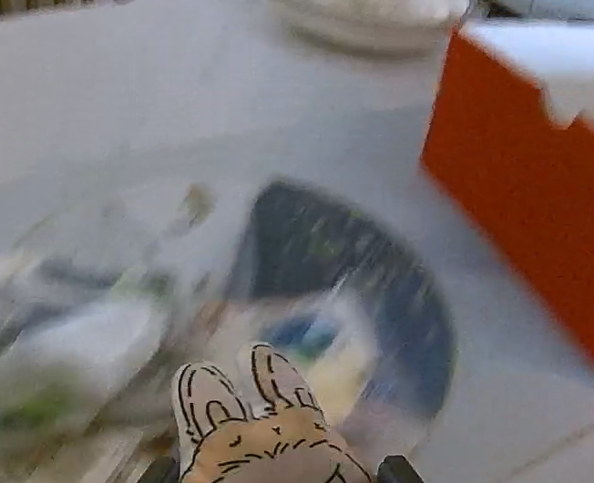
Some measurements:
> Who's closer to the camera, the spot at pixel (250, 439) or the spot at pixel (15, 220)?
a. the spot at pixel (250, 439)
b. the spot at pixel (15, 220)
a
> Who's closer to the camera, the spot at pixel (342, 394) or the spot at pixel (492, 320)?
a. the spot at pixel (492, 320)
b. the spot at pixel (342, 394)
b
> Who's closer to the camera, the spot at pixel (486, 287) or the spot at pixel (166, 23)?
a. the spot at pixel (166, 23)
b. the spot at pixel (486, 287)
b
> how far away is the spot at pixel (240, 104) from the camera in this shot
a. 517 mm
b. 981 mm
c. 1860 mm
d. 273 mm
a
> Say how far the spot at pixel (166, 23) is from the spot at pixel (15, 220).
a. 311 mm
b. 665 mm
a
